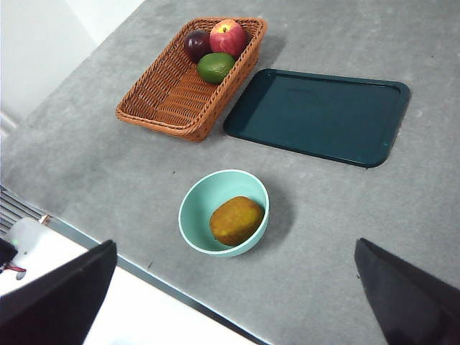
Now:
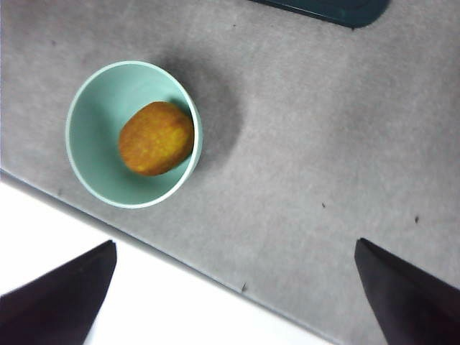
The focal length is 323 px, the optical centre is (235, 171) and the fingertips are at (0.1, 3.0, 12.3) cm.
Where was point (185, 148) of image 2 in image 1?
[255, 223]
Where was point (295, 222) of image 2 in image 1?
[336, 290]
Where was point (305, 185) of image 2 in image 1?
[342, 261]
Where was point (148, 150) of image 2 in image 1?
[232, 220]
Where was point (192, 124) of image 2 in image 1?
[262, 210]
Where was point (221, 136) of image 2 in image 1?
[279, 227]
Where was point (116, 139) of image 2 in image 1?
[205, 223]
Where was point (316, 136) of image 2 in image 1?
[348, 227]
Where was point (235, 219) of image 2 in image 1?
[286, 287]
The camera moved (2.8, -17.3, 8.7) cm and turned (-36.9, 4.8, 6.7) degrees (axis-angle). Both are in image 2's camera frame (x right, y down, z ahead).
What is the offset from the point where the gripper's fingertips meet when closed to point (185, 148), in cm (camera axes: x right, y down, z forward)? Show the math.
Match in image 1: (255, 223)
Lens distortion: small
With the camera's turn undone = (255, 223) rotated by (36.9, -4.8, -6.7) degrees = (221, 0)
Parallax in y = 0 - 148 = -148 px
Pixels from centre = 0 - 171 = -171 px
Depth = (focal length * move down - pixels from centre * move ahead) / parallax = (323 * (-17.3) - (-171) * 8.7) / (-148) = (-5587.9 - (-1487.7)) / (-148) = -4100.2 / (-148) = 27.7 cm
Right of the camera = (x - centre x) * depth / focal length = (185 - 235) * 27.7 / 323 = -4.3 cm
Down from the camera = (y - centre y) * depth / focal length = (148 - 171) * 27.7 / 323 = -2.0 cm
Offset = (right, down, depth) - fingertips = (-4.3, -2.0, 27.7) - (0.1, 3.0, 12.3) = (-4.4, -5.0, 15.4) cm
Between the fingers? no
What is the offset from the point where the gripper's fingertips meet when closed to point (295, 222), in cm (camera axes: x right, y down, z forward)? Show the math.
Match in image 1: (336, 290)
Lens distortion: small
With the camera's turn undone = (336, 290) rotated by (36.9, -4.8, -6.7) degrees = (306, 64)
Parallax in y = 64 - 222 = -158 px
Pixels from centre = 64 - 171 = -107 px
Depth = (focal length * move down - pixels from centre * move ahead) / parallax = (323 * (-17.3) - (-107) * 8.7) / (-158) = (-5587.9 - (-930.9)) / (-158) = -4657 / (-158) = 29.5 cm
Right of the camera = (x - centre x) * depth / focal length = (295 - 235) * 29.5 / 323 = 5.5 cm
Down from the camera = (y - centre y) * depth / focal length = (222 - 171) * 29.5 / 323 = 4.7 cm
Offset = (right, down, depth) - fingertips = (5.5, 4.7, 29.5) - (0.1, 3.0, 12.3) = (5.4, 1.7, 17.2) cm
Between the fingers? no
